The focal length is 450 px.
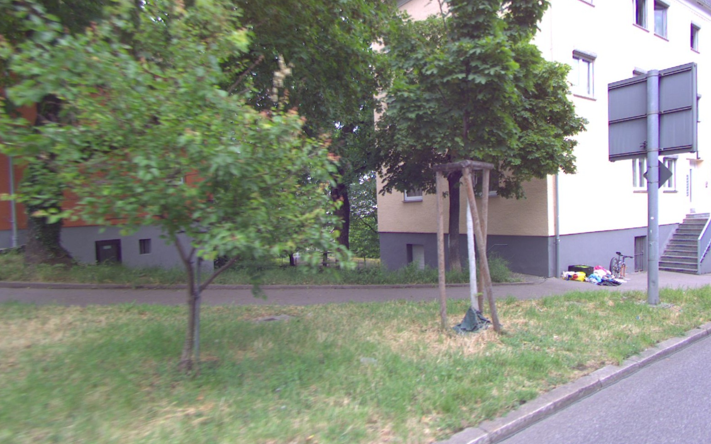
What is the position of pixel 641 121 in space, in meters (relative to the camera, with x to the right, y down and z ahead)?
(5.61, -1.89, 8.72)

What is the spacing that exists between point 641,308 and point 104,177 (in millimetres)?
8006

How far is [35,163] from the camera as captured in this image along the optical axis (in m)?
3.32

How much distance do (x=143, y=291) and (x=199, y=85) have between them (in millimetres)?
6996

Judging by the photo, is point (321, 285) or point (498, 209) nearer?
point (321, 285)

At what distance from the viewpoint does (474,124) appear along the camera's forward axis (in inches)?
225

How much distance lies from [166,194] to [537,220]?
11378mm

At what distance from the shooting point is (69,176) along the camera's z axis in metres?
3.69

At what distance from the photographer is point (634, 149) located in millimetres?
8786

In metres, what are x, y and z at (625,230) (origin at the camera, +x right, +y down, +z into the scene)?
(9.02, 0.26, 14.84)

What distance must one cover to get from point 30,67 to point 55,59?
0.36 metres

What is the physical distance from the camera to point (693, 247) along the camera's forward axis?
16.2m

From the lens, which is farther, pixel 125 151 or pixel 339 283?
pixel 339 283

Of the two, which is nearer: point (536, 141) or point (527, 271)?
point (536, 141)

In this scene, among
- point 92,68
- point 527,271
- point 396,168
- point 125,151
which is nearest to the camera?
point 92,68

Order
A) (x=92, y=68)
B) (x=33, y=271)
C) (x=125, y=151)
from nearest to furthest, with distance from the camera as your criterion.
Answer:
(x=92, y=68), (x=125, y=151), (x=33, y=271)

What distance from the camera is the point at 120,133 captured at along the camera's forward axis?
3.80 metres

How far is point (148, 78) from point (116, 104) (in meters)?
0.45

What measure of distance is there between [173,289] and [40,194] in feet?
19.0

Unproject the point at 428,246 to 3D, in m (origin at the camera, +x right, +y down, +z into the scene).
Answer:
(2.68, 0.87, 16.51)

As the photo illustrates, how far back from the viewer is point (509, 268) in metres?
13.5

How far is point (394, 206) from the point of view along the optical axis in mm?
17958

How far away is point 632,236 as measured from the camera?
15095mm
